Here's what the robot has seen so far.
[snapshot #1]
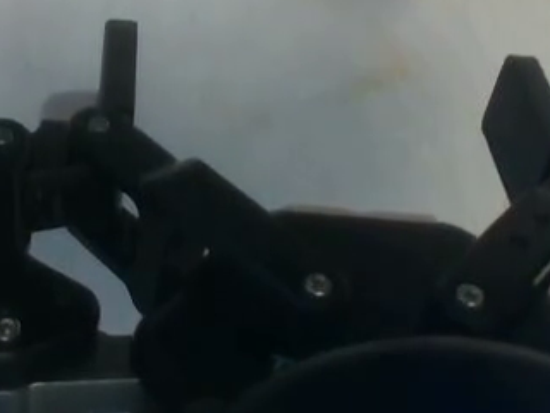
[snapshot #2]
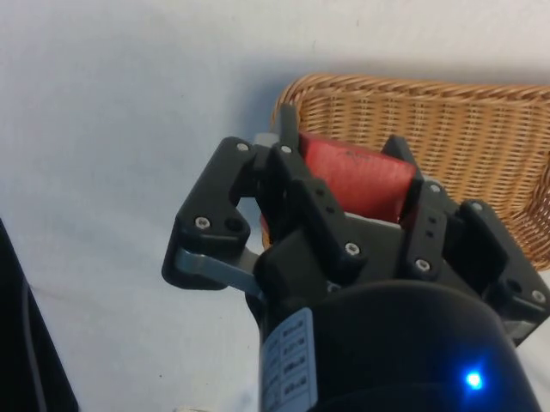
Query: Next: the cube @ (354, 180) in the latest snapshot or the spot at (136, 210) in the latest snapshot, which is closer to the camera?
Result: Should be the cube @ (354, 180) in the latest snapshot.
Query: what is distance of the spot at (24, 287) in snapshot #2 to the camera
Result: About 22.8 inches from the camera.
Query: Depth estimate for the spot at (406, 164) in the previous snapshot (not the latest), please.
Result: It's about 13.4 inches away.
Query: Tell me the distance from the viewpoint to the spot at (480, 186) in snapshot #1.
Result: Looks like 13.7 inches.
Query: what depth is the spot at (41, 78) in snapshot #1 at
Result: I'd estimate 12.1 inches.
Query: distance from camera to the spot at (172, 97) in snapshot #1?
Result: That's 12.5 inches.
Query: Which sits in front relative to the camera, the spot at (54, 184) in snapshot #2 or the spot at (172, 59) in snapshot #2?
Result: The spot at (172, 59) in snapshot #2 is nearer the lens.
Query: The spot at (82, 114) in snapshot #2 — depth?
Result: 17.6 inches.
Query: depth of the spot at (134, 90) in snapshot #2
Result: Somewhere near 17.2 inches.
